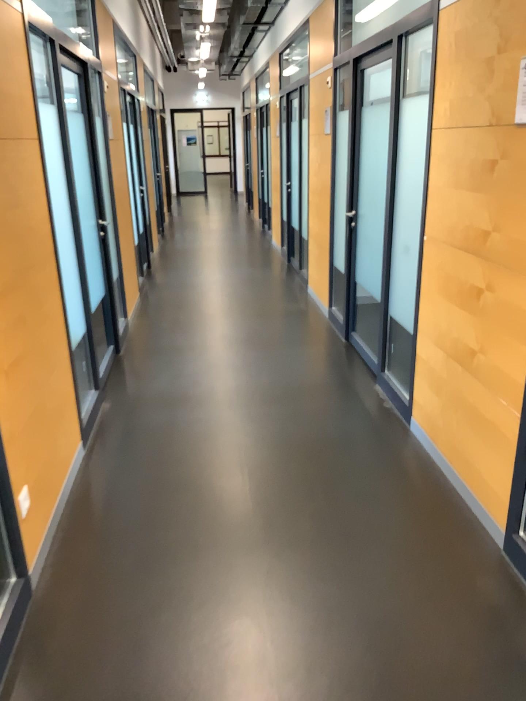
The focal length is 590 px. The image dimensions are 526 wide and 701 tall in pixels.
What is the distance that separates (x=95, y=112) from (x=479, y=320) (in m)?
3.13

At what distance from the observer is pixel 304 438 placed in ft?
10.6

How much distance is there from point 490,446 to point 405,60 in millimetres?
2233

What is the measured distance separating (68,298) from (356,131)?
261cm

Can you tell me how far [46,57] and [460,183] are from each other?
7.15ft

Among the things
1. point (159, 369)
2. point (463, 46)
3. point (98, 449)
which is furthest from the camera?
point (159, 369)

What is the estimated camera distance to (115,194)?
4.56m

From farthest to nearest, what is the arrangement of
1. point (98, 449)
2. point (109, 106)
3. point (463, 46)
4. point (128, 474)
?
point (109, 106)
point (98, 449)
point (128, 474)
point (463, 46)

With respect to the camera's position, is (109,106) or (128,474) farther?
(109,106)

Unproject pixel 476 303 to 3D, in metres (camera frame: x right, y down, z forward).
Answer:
(0.88, -0.16, 2.41)

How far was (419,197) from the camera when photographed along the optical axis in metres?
3.20

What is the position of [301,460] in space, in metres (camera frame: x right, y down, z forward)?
(0.20, 0.60, 3.00)

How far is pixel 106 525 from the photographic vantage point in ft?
8.25

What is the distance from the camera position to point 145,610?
2059 millimetres

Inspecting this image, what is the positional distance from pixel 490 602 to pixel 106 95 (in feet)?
14.1

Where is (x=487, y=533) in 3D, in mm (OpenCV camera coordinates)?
(913, 773, 2373)

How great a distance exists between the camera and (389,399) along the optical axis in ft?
11.7

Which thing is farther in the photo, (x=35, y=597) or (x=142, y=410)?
(x=142, y=410)

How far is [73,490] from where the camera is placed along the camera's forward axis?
2.77 meters

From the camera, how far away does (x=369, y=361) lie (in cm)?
413

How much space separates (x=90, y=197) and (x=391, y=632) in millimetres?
3300

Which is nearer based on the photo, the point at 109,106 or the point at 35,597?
the point at 35,597

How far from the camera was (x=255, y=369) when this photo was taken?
4.19 metres
